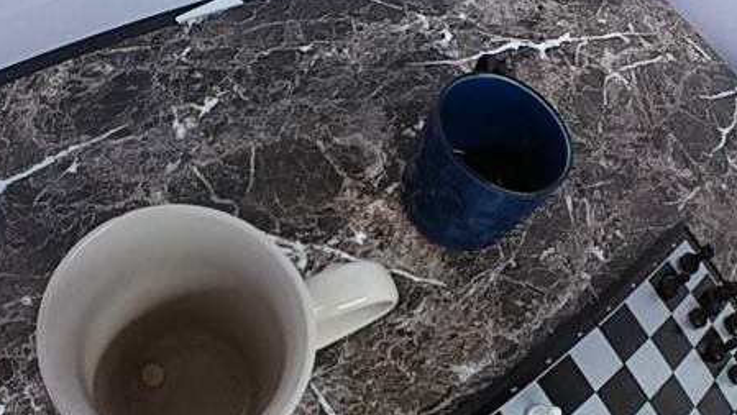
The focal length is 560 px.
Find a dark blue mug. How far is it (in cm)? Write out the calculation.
Position in the image: (494, 153)
Edge pixels: (415, 223), (541, 97)
Span in the image = √((541 - 415)² + (223 - 97)²) = 178 px
Real span ≈ 11.5 cm
Distance from the camera = focal length × real span / span in the image = 560 × 11.5 / 178 = 36.2 cm
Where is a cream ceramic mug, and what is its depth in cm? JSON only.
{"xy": [181, 328], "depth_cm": 29.0}
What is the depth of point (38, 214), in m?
0.332
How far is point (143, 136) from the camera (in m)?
0.374
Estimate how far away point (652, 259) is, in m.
0.363
